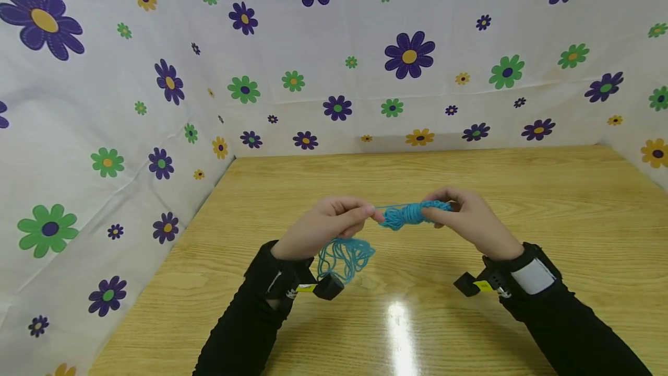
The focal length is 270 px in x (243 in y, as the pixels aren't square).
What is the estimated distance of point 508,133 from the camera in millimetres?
660

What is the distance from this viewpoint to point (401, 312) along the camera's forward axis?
40.6cm

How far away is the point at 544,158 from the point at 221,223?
78.4 centimetres

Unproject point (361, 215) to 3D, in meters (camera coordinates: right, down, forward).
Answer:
(0.019, 0.034, 0.298)

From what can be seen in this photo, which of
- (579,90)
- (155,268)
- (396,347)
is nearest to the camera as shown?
(396,347)

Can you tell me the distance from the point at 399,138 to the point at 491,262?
432mm

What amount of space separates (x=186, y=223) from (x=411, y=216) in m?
0.504

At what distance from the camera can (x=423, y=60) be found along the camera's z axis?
0.541 m

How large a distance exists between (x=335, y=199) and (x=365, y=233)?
241 millimetres

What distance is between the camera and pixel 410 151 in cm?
72.0

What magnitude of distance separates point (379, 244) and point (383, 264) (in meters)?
0.045

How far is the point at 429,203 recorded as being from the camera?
1.194ft

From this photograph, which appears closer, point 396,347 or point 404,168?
point 396,347

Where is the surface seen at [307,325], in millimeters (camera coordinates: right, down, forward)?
(-57, 234, 407)

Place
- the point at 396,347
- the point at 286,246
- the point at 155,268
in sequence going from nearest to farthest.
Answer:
the point at 286,246, the point at 396,347, the point at 155,268

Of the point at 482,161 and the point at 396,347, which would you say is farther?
the point at 482,161

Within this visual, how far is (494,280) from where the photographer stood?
31.2 cm

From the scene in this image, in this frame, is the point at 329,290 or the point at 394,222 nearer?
the point at 329,290

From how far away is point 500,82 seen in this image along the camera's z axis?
56.4 cm

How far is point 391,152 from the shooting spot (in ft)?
2.389

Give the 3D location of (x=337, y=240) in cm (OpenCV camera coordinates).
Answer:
(-1.0, 7.6, 34.6)

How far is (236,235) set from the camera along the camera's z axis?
56.3cm

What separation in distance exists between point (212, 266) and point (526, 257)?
0.503 metres
